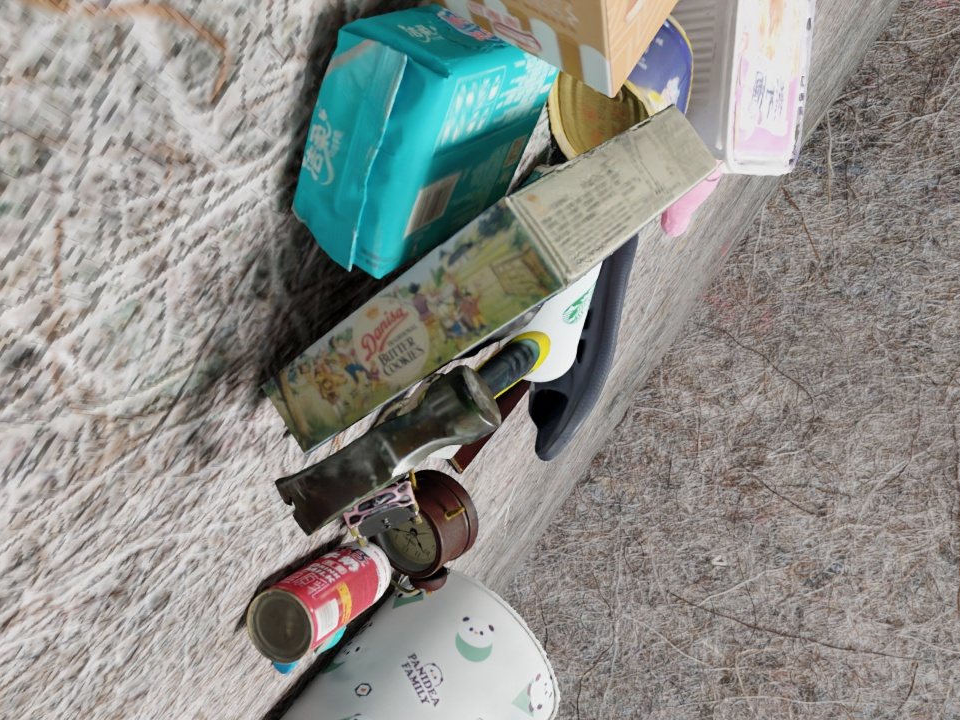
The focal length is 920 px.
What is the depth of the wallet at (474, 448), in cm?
90.7
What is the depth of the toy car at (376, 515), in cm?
68.8
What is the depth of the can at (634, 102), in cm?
55.3
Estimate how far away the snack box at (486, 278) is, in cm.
45.0
